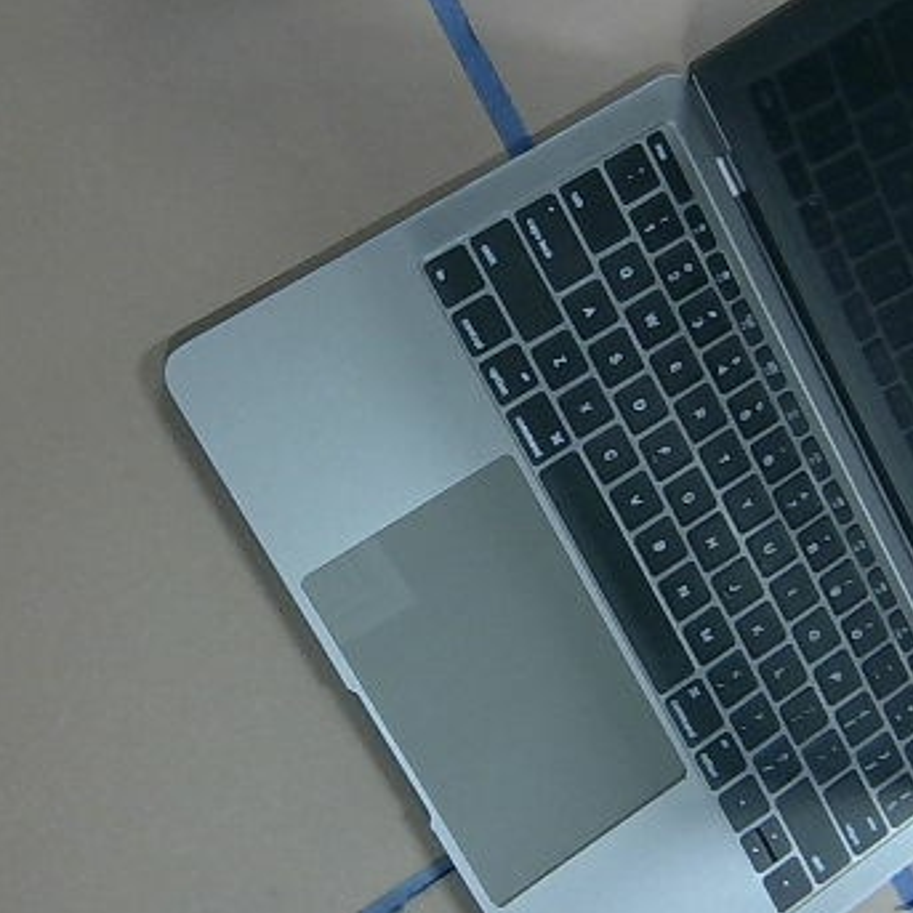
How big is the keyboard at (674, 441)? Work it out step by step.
Actual size ≈ 27.5 cm
Edges: (542, 198), (888, 834)
Size in the image = √((888 − 542)² + (834 − 198)²) = 724 px
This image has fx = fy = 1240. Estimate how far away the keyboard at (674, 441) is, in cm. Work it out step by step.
Depth = focal length × actual size ÷ size in the image = 1240 × 27.5 ÷ 724 = 47.1 cm
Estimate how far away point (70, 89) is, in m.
0.388
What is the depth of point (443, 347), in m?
0.422
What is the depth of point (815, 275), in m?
0.431
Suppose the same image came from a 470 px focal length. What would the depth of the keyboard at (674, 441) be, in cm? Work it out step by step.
Depth = focal length × actual size ÷ size in the image = 470 × 27.5 ÷ 724 = 17.9 cm
